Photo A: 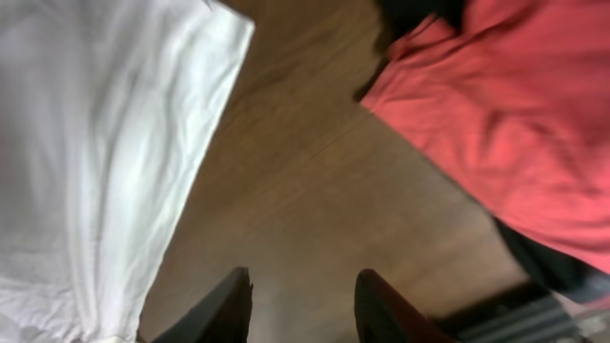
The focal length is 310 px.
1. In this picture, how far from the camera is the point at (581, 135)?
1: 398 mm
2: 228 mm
2
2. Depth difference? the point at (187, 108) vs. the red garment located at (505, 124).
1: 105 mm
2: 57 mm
2
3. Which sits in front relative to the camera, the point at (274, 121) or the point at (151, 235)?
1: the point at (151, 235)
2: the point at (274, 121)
2
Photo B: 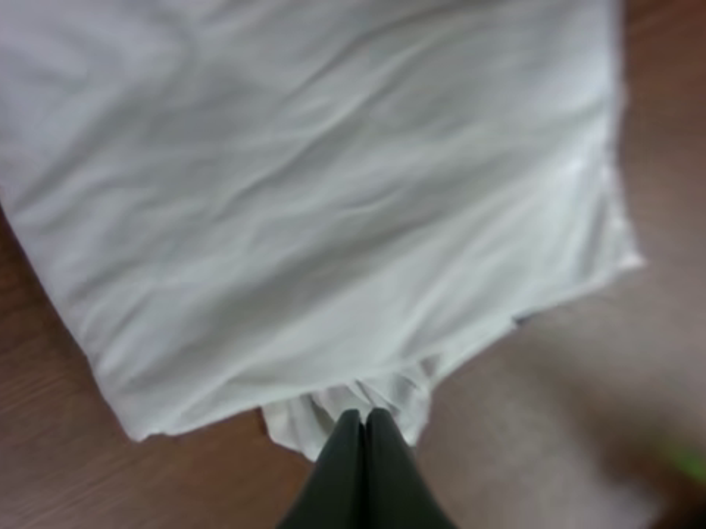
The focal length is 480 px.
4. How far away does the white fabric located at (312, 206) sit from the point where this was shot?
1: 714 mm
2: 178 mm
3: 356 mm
2
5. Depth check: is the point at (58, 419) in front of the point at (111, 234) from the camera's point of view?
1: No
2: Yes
1
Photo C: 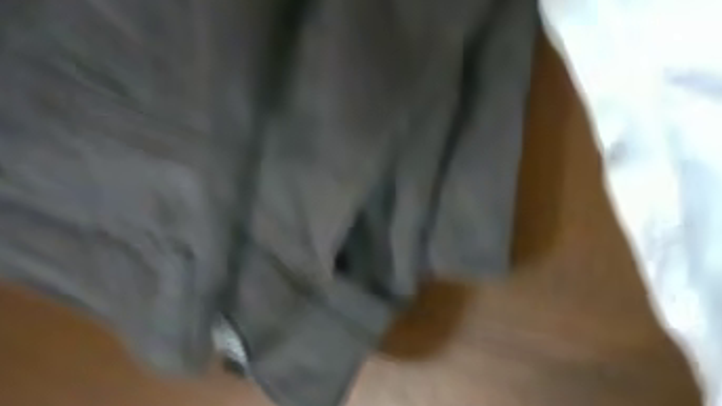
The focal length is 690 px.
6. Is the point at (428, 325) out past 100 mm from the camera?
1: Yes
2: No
1
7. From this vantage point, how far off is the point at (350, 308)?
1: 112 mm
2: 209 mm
2
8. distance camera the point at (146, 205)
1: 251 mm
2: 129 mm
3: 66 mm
1
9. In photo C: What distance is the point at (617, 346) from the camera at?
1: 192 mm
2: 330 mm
1
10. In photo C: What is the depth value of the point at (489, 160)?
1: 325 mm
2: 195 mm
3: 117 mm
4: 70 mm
2
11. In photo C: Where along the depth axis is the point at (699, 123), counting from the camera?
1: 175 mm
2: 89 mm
1
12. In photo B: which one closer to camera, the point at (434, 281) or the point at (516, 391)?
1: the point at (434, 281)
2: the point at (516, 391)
1
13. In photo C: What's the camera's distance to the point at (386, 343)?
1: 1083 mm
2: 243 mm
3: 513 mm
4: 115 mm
2
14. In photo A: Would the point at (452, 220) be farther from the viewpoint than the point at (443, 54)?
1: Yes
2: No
1
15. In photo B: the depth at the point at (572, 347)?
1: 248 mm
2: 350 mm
1
